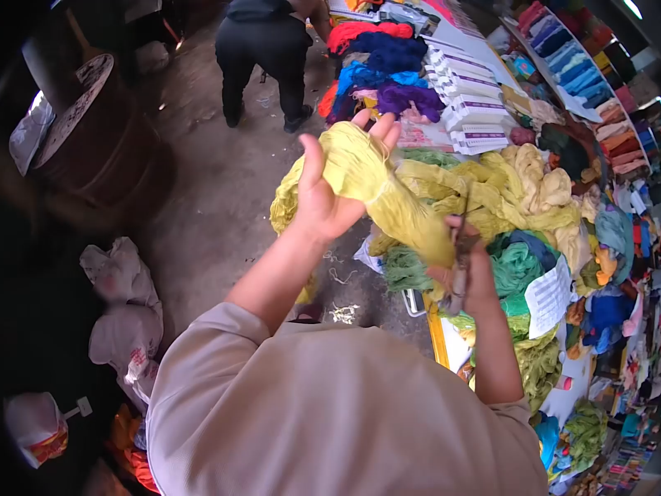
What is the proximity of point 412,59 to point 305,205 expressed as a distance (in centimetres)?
96.6

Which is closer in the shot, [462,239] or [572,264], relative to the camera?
[462,239]

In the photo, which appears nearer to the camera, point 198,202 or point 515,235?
point 515,235

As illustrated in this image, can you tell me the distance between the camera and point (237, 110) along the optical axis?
136.3 cm

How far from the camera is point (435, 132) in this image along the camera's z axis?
0.888m

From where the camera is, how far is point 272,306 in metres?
0.325

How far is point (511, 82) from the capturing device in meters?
1.048

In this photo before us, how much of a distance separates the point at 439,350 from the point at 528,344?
1.043ft

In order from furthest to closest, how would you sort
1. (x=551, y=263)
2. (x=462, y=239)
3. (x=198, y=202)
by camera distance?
1. (x=198, y=202)
2. (x=551, y=263)
3. (x=462, y=239)

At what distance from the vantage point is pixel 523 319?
0.603 metres

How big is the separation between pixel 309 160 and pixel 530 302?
74.2 cm

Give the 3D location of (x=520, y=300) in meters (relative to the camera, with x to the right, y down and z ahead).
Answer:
(0.559, 0.157, 0.588)

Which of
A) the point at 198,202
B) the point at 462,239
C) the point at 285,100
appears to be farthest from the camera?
the point at 198,202

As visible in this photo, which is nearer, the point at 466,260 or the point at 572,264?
the point at 466,260

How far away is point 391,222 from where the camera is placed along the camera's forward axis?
1.015 ft

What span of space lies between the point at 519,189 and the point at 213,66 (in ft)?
7.995

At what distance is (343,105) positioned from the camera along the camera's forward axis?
998mm

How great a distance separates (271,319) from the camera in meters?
0.334

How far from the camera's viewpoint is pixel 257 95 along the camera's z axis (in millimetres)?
1598

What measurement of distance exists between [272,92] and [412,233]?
1.725 metres

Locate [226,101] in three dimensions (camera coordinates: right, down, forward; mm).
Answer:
(-634, -857, 1235)

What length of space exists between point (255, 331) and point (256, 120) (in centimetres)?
175.2

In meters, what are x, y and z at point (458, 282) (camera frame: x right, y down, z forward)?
(0.155, 0.042, 0.279)
